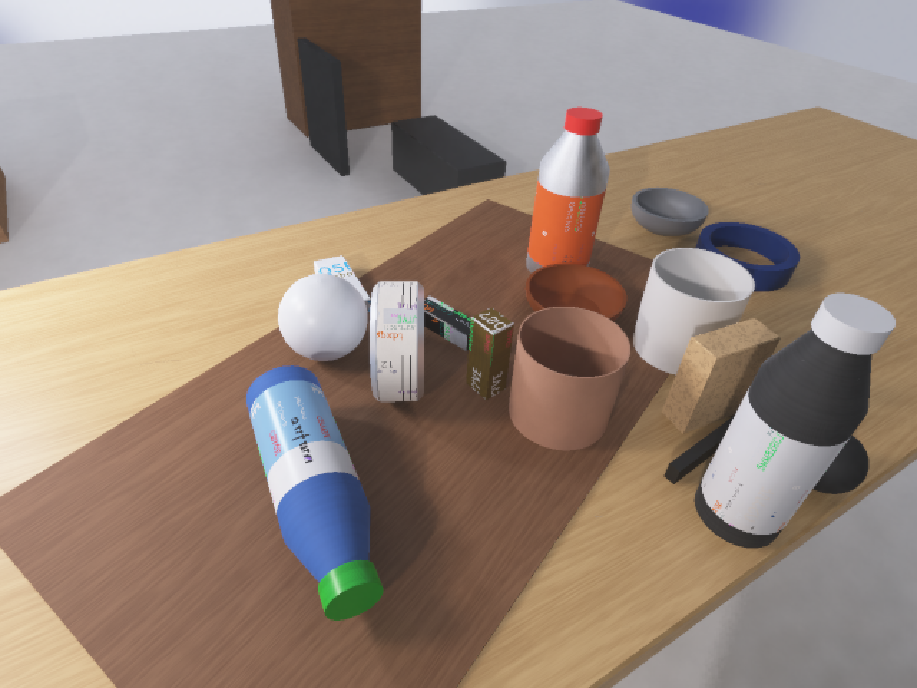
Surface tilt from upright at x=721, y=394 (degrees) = 0°
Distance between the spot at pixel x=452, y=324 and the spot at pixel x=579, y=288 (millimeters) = 140 mm
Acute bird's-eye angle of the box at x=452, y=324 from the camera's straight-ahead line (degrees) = 52°
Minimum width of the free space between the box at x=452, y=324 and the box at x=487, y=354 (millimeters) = 28 mm
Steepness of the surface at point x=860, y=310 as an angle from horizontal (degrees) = 0°
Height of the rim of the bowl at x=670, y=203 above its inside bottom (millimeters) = 26 mm
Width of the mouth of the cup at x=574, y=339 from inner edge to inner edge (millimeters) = 71 mm
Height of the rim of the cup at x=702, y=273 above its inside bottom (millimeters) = 68 mm
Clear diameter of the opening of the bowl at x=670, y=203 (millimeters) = 73 mm
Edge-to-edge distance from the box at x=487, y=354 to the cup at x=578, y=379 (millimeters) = 6 mm
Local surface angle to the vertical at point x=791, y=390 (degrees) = 22°
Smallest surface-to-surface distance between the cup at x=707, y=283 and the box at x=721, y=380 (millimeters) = 16 mm
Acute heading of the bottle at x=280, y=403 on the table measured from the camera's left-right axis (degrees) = 65°
